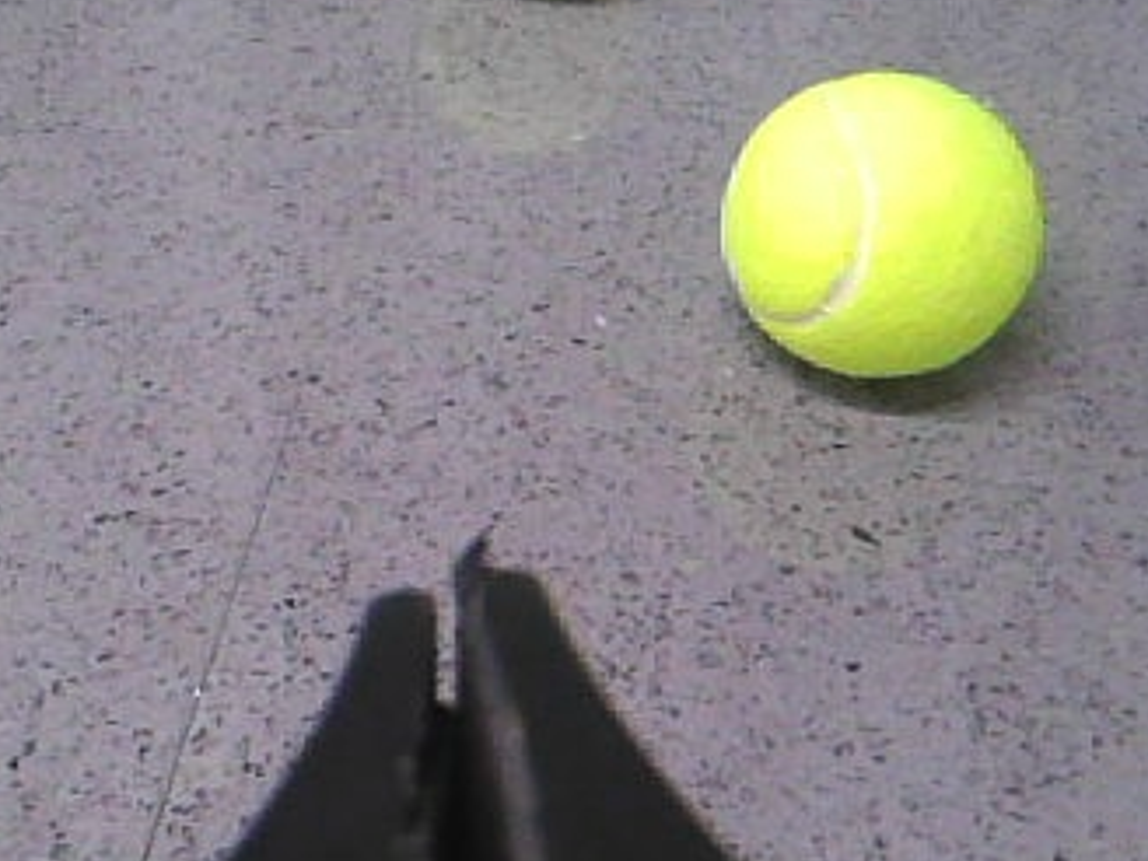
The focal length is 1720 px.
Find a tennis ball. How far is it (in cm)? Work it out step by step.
Position in the image: (883, 211)
Edges: (722, 224), (1041, 224)
Span in pixels = 1041 − 722 = 319 px
Actual span ≈ 6.6 cm
Distance = focal length × actual span / span in pixels = 1720 × 6.6 / 319 = 35.6 cm
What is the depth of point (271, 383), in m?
0.384
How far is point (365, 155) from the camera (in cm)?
45.3
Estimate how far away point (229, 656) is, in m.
0.326
